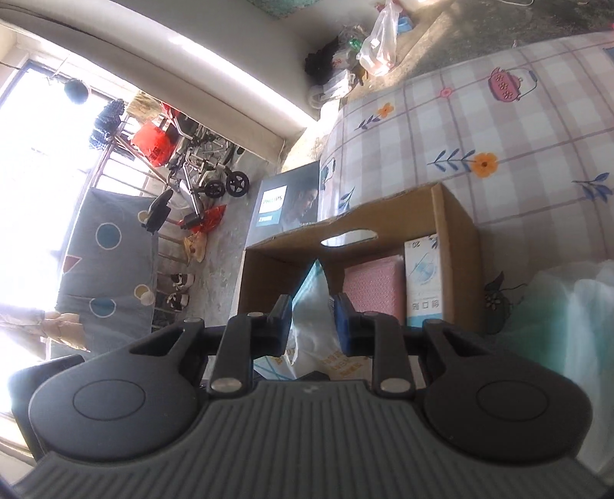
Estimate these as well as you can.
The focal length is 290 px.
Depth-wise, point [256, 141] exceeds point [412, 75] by 49 cm.
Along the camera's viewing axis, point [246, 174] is 197 cm out.
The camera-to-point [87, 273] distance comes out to 172 cm.
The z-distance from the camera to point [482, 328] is 25 cm.
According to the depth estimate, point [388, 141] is 47 cm from the camera.
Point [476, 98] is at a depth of 36 cm.
